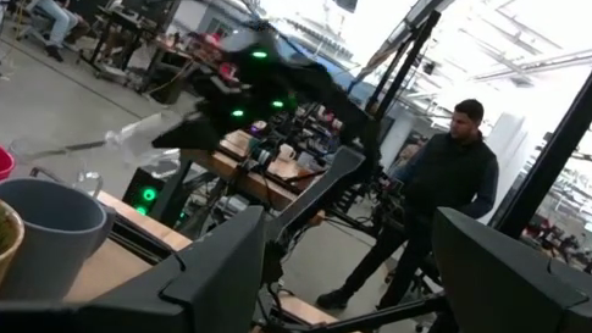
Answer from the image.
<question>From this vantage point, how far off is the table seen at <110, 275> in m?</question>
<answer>It's 0.45 metres away.</answer>
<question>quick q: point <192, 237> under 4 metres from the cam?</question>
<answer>Yes</answer>
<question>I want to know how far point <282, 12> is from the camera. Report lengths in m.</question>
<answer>It's 5.03 metres away.</answer>
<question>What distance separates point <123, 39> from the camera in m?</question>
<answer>The depth is 5.31 metres.</answer>
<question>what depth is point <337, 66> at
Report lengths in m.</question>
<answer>Close to 5.07 metres.</answer>
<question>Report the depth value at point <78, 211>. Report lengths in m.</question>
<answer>It's about 0.38 metres away.</answer>
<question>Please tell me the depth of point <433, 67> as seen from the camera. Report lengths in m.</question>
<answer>The depth is 4.68 metres.</answer>
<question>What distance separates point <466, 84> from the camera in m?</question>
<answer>Around 4.62 metres.</answer>
